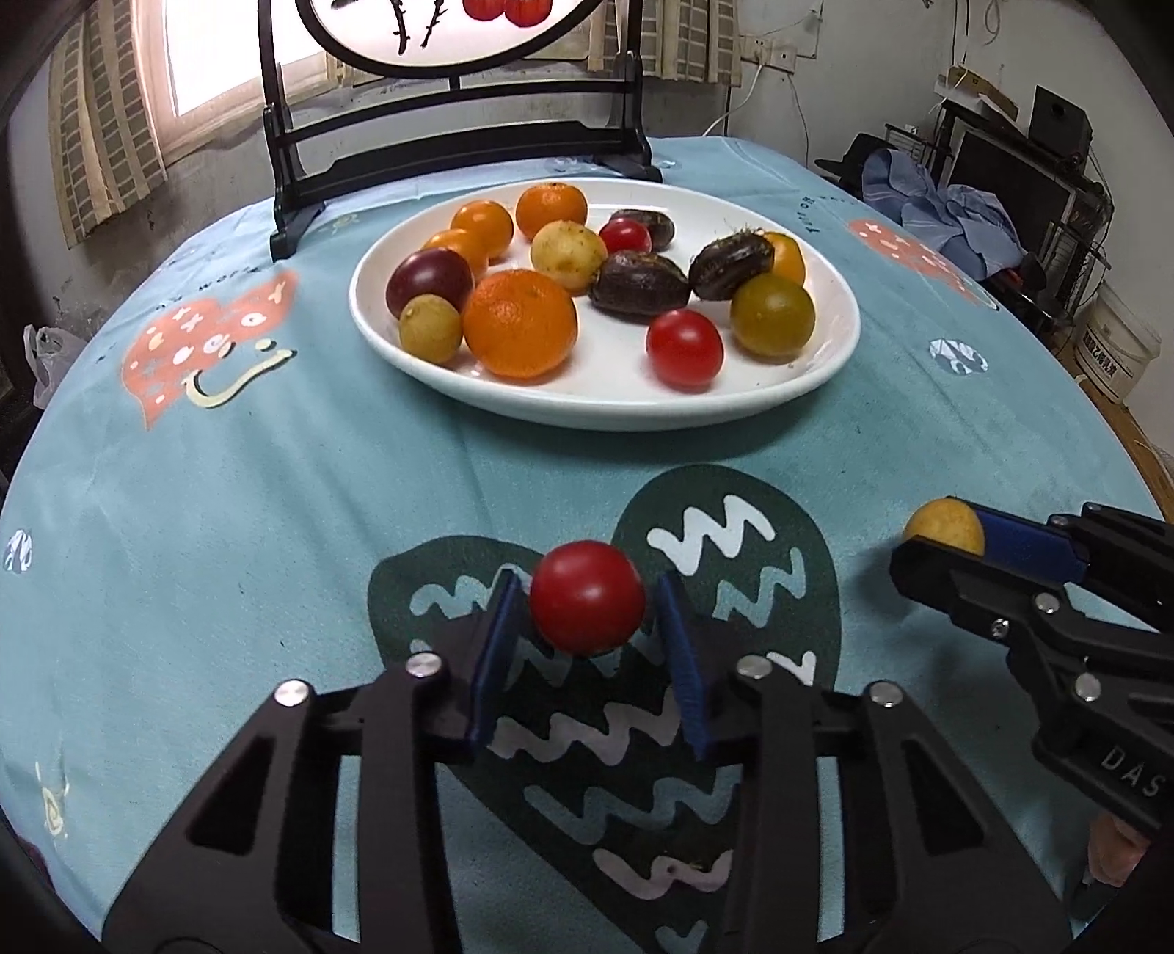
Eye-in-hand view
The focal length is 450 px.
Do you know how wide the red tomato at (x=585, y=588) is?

2.9 cm.

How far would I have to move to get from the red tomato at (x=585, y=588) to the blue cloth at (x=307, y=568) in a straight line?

9.4 cm.

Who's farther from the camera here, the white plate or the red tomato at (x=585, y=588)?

The white plate.

